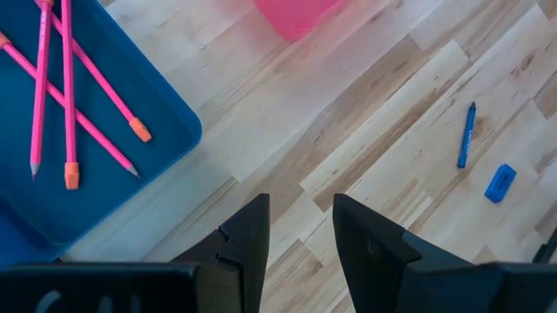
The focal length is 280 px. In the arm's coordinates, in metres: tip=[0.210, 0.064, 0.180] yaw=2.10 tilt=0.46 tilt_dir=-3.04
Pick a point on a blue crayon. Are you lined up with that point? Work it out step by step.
Blue crayon: at (466, 138)
Going straight down, the gripper lands at: (253, 188)
Error right in the image ≈ 0.273 m
Error up in the image ≈ 0.061 m
Image right, in the arm's axes = (cos(yaw), sin(yaw)) = (cos(2.10), sin(2.10)) = (-0.505, 0.863)
Image up, in the arm's axes = (-sin(yaw), cos(yaw)) = (-0.863, -0.505)
Move = error right * image right + error up * image up = 0.273 * (-0.505, 0.863) + 0.061 * (-0.863, -0.505) = (-0.191, 0.205) m
Target = tip + move = (0.210, 0.064) + (-0.191, 0.205) = (0.019, 0.269) m
Length of the move = sqrt((-0.191)^2 + 0.205^2) = 0.280 m
Lined up (within 0.02 m)? 0.280 >= 0.02, so no
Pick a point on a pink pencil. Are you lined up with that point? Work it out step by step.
Pink pencil: at (33, 162)
Going straight down, the gripper lands at: (253, 188)
Error right in the image ≈ -0.200 m
Error up in the image ≈ 0.025 m
Image right, in the arm's axes = (cos(yaw), sin(yaw)) = (cos(2.10), sin(2.10)) = (-0.505, 0.863)
Image up, in the arm's axes = (-sin(yaw), cos(yaw)) = (-0.863, -0.505)
Move = error right * image right + error up * image up = -0.200 * (-0.505, 0.863) + 0.025 * (-0.863, -0.505) = (0.079, -0.185) m
Target = tip + move = (0.210, 0.064) + (0.079, -0.185) = (0.289, -0.121) m
Length of the move = sqrt(0.079^2 + (-0.185)^2) = 0.201 m
Lined up (within 0.02 m)? 0.201 >= 0.02, so no
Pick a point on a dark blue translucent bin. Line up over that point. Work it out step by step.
Dark blue translucent bin: at (49, 214)
Going straight down, the gripper lands at: (253, 188)
Error right in the image ≈ -0.192 m
Error up in the image ≈ -0.023 m
Image right, in the arm's axes = (cos(yaw), sin(yaw)) = (cos(2.10), sin(2.10)) = (-0.505, 0.863)
Image up, in the arm's axes = (-sin(yaw), cos(yaw)) = (-0.863, -0.505)
Move = error right * image right + error up * image up = -0.192 * (-0.505, 0.863) + (-0.023) * (-0.863, -0.505) = (0.117, -0.154) m
Target = tip + move = (0.210, 0.064) + (0.117, -0.154) = (0.327, -0.090) m
Length of the move = sqrt(0.117^2 + (-0.154)^2) = 0.193 m
Lined up to begin with (within 0.02 m)? 0.193 >= 0.02, so no
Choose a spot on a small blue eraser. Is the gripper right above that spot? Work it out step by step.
Small blue eraser: at (506, 174)
Going straight down, the gripper lands at: (253, 188)
Error right in the image ≈ 0.335 m
Error up in the image ≈ 0.016 m
Image right, in the arm's axes = (cos(yaw), sin(yaw)) = (cos(2.10), sin(2.10)) = (-0.505, 0.863)
Image up, in the arm's axes = (-sin(yaw), cos(yaw)) = (-0.863, -0.505)
Move = error right * image right + error up * image up = 0.335 * (-0.505, 0.863) + 0.016 * (-0.863, -0.505) = (-0.183, 0.281) m
Target = tip + move = (0.210, 0.064) + (-0.183, 0.281) = (0.027, 0.345) m
Length of the move = sqrt((-0.183)^2 + 0.281^2) = 0.335 m
Lined up (within 0.02 m)? 0.335 >= 0.02, so no
